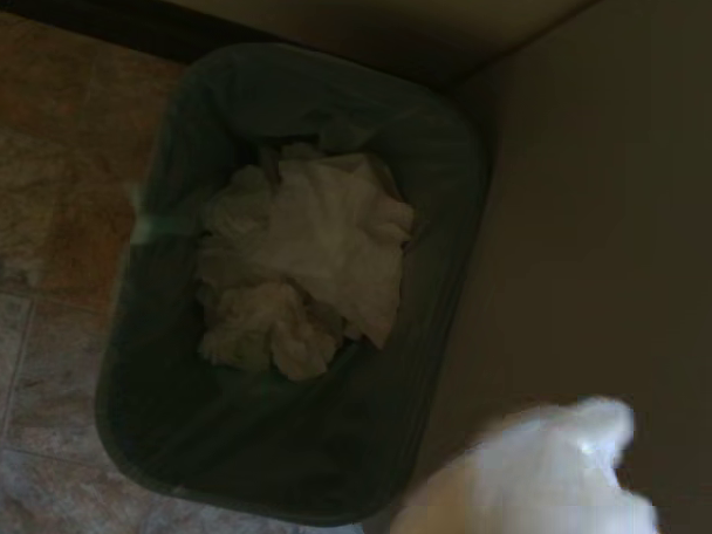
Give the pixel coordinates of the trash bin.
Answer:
(446, 192)

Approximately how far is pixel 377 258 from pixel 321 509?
0.726 feet

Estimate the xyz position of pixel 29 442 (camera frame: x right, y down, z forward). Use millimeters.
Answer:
(-363, 195, 793)

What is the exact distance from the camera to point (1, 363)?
782 mm

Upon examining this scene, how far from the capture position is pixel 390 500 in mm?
515

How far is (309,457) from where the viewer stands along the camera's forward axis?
568mm

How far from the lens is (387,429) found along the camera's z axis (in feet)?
1.80

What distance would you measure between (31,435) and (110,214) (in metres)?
0.26

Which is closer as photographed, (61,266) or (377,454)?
(377,454)

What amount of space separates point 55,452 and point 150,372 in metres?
0.32

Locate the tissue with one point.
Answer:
[528, 479]

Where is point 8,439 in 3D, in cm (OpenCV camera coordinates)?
(-38.5, 19.2, 79.0)

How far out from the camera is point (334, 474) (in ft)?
1.79

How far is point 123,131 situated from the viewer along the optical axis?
0.78 metres

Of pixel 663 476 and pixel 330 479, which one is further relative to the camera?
pixel 330 479

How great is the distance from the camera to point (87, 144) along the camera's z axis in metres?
0.78

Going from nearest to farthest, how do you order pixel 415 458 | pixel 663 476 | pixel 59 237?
pixel 663 476 → pixel 415 458 → pixel 59 237

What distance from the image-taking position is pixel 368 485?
528mm

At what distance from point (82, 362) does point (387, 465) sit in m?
0.42
